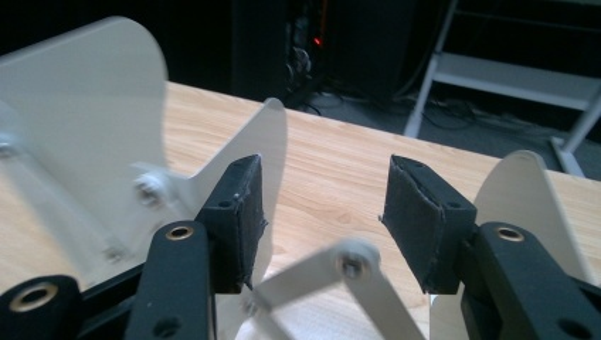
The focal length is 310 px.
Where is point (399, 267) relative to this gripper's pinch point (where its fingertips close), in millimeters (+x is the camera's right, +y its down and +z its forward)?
(74, 74, 143)

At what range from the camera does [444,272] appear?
3.05 inches

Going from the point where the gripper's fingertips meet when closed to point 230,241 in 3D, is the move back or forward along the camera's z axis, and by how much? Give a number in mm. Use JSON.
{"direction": "back", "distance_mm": 39}

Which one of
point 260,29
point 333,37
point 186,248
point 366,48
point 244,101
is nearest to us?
point 186,248

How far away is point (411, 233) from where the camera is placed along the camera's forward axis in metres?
0.088

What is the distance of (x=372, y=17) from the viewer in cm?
146.7

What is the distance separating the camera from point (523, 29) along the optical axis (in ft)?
4.635

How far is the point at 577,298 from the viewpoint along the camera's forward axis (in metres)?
0.050

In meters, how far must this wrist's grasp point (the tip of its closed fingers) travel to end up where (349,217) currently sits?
0.192

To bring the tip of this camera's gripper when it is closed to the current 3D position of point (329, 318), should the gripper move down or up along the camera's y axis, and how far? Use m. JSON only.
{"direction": "down", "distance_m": 0.100}

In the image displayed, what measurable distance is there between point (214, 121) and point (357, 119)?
1.381 m

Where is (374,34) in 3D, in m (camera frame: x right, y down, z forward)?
(0.363, -0.655, 1.486)

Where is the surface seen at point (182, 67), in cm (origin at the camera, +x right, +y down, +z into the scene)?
(-50.3, -43.9, 131.1)

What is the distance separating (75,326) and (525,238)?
89mm

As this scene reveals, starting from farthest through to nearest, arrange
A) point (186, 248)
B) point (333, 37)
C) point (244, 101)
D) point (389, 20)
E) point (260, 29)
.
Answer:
1. point (333, 37)
2. point (389, 20)
3. point (260, 29)
4. point (244, 101)
5. point (186, 248)

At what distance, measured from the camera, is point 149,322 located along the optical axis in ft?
0.150

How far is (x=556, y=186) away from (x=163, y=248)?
0.428 meters

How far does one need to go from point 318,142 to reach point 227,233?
1.080 ft

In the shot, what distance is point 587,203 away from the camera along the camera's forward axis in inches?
12.91

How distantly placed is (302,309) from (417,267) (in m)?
0.161

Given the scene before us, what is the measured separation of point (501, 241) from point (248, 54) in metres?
1.378

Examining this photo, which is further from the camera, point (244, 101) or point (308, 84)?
point (308, 84)

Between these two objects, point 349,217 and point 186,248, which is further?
point 349,217

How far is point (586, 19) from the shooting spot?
1.305m

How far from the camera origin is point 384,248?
0.886ft

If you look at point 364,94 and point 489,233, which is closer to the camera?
point 489,233

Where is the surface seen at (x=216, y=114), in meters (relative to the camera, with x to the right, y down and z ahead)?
(-0.119, -0.080, 0.439)
